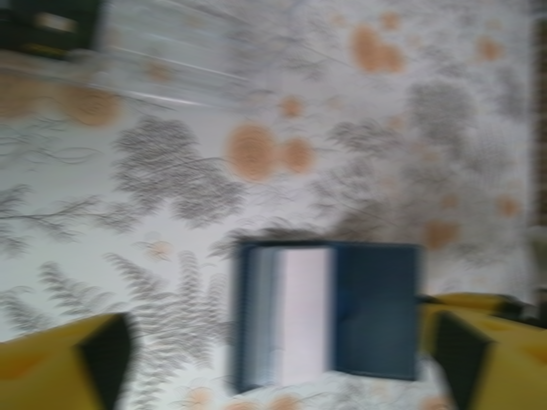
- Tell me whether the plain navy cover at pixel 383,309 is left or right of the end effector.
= right
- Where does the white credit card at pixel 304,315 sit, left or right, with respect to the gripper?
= right
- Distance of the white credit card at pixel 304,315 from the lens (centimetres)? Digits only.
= 23.8
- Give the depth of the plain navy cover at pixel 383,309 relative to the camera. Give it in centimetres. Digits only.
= 25.4
